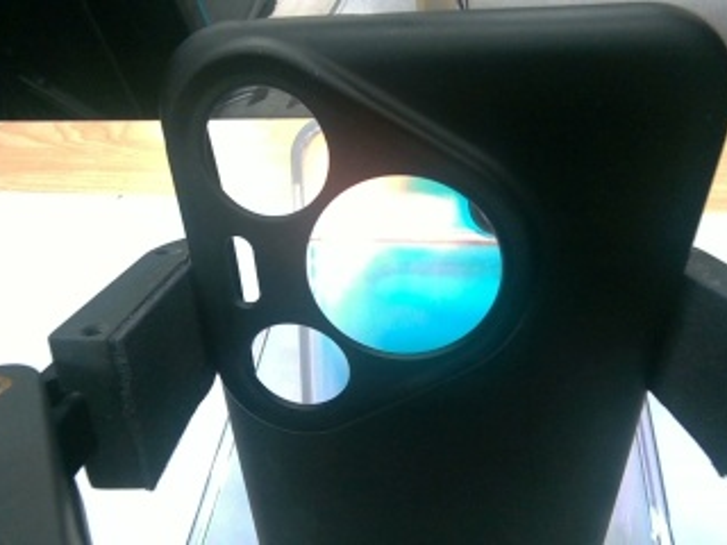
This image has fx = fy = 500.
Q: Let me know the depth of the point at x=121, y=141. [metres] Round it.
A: 0.38 metres.
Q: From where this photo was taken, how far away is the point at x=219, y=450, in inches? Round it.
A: 8 inches.
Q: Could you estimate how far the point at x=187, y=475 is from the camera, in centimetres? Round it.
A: 19 centimetres.
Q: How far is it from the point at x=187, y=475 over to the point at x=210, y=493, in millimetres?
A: 13 millimetres.
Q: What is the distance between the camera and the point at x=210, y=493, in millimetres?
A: 188 millimetres.
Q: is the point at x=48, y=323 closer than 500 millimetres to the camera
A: Yes.
